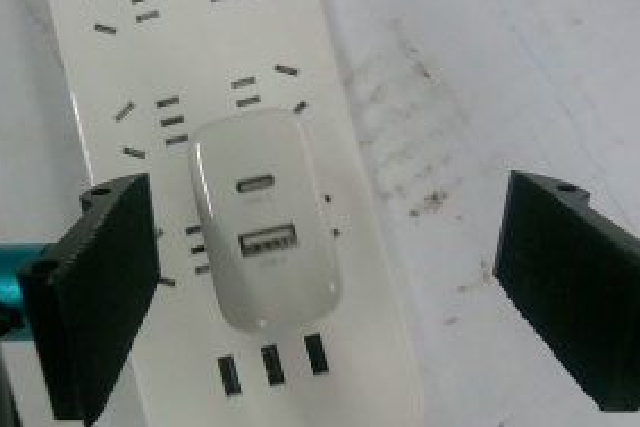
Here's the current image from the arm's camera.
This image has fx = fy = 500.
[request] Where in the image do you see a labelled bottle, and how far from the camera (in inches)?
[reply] not in this picture
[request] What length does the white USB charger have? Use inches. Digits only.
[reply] 3
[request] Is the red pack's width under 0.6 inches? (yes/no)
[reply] not in frame
